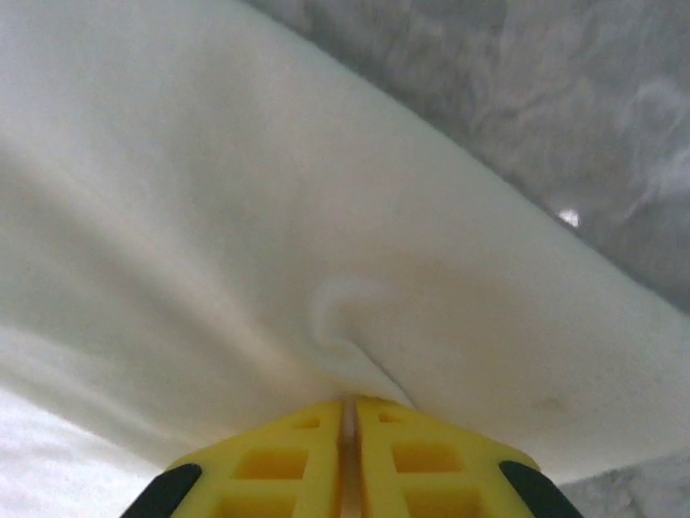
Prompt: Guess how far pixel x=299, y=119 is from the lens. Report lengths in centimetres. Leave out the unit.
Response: 7.0

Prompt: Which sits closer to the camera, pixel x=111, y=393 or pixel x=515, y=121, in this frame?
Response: pixel x=515, y=121

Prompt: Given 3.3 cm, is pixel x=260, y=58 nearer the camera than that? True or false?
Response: False

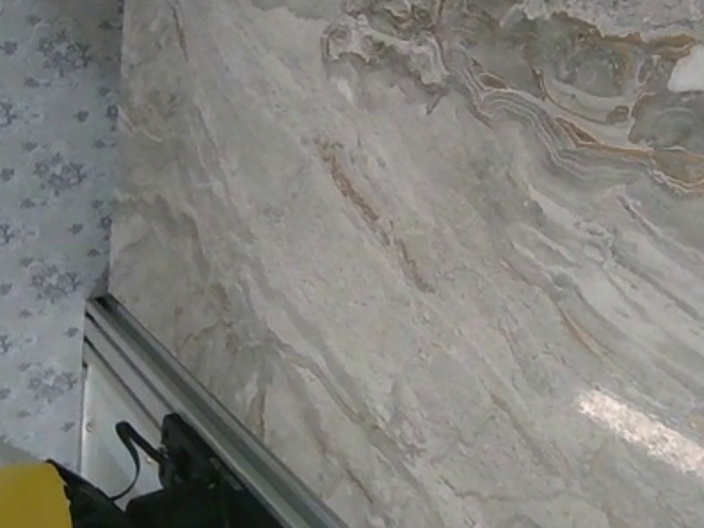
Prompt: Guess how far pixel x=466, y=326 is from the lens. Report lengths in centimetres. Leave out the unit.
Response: 33.2

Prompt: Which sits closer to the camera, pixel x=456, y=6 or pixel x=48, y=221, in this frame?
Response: pixel x=456, y=6

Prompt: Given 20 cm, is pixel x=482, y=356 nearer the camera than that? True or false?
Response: False

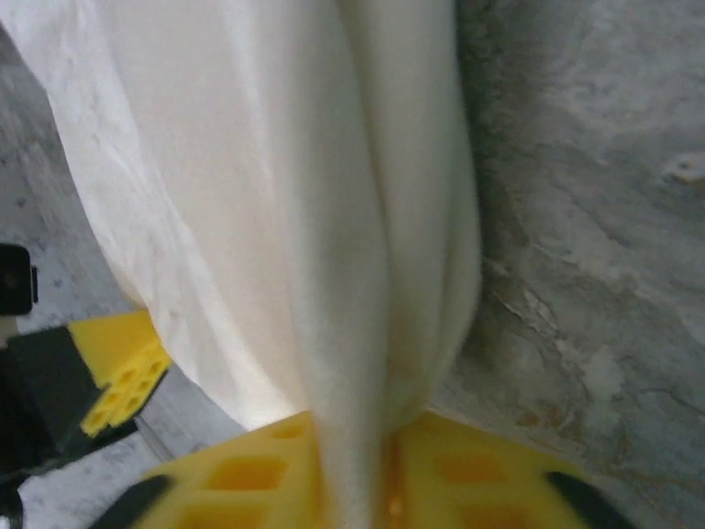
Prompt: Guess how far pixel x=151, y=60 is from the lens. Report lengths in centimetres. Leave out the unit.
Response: 11.8

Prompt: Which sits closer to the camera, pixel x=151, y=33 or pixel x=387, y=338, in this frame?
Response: pixel x=387, y=338

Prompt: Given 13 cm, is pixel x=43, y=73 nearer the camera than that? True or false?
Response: False

